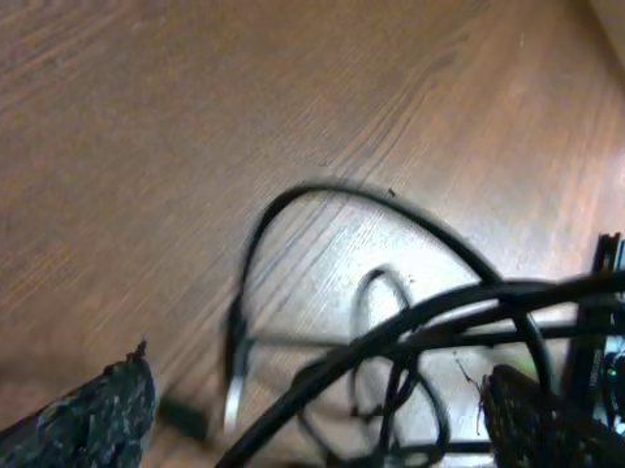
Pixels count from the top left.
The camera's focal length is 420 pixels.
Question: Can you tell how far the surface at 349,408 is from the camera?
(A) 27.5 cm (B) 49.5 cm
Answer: A

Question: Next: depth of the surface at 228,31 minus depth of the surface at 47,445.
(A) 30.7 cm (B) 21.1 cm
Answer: B

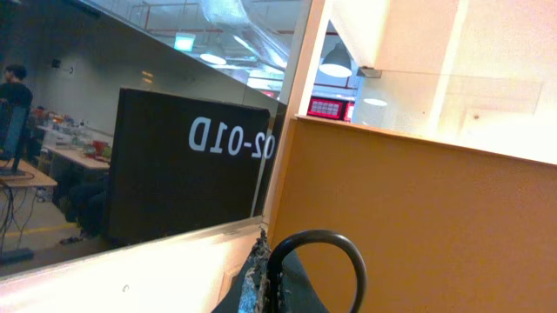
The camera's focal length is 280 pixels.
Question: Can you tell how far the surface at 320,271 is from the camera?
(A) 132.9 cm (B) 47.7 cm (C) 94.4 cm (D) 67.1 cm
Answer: C

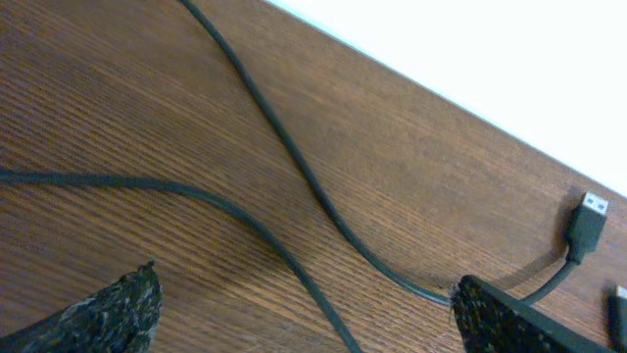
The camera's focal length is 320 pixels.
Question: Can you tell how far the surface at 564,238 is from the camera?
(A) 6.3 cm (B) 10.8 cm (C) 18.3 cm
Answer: C

